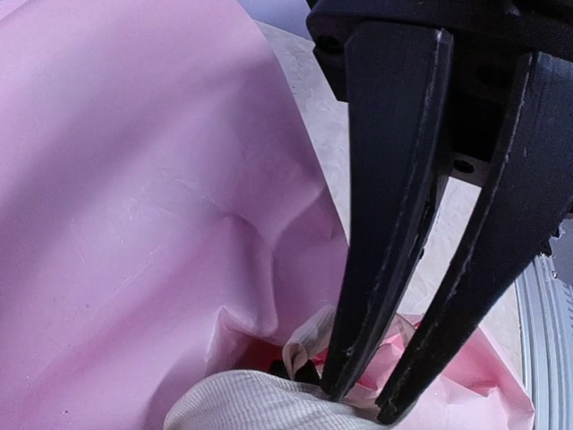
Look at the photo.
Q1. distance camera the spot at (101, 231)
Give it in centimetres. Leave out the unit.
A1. 9.8

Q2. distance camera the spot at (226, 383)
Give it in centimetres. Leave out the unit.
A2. 6.8

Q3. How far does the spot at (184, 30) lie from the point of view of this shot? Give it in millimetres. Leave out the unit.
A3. 110

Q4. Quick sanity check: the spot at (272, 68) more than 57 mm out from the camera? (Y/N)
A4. Y.

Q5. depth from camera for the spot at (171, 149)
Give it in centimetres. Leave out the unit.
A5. 11.4

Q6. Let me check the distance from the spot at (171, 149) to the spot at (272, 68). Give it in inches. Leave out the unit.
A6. 2.2

